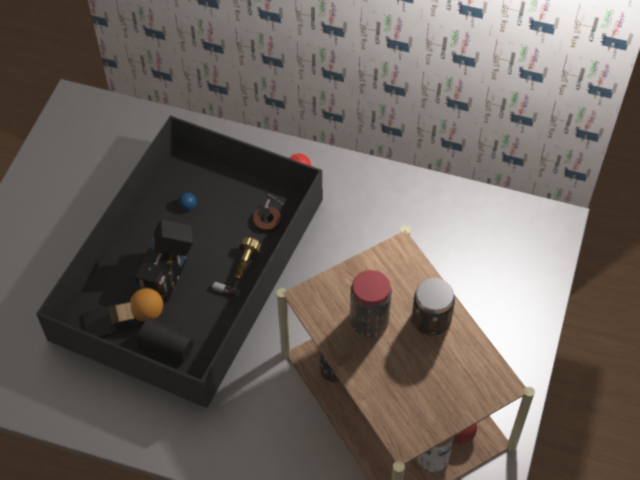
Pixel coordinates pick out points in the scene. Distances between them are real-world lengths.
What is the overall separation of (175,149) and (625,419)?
152.9 cm

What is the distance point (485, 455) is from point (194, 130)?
102.4 centimetres

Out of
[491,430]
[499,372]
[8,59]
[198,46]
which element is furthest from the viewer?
[8,59]

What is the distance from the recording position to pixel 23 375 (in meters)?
2.532

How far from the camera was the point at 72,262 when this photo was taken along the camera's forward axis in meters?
2.550

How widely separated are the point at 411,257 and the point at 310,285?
21.7 centimetres

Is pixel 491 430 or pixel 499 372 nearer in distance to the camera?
pixel 499 372

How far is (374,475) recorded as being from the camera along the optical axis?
2391mm

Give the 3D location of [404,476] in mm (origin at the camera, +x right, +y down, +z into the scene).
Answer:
(174, 486, 2390)

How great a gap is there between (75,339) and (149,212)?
40.5 centimetres

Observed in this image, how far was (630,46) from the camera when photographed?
261.8 centimetres

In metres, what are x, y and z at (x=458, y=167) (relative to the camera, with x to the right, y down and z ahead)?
(0.377, -0.197, 3.163)

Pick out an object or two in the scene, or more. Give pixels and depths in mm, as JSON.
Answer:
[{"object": "box", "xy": [160, 271], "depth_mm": 2582}, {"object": "ball", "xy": [187, 201], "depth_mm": 2736}]

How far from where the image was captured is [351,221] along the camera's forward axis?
9.030 ft

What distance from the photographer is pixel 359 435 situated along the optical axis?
2.441m

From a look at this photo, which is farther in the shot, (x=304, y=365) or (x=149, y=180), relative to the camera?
(x=149, y=180)

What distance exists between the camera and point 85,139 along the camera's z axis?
289.4 cm

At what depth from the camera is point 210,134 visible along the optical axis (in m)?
2.761
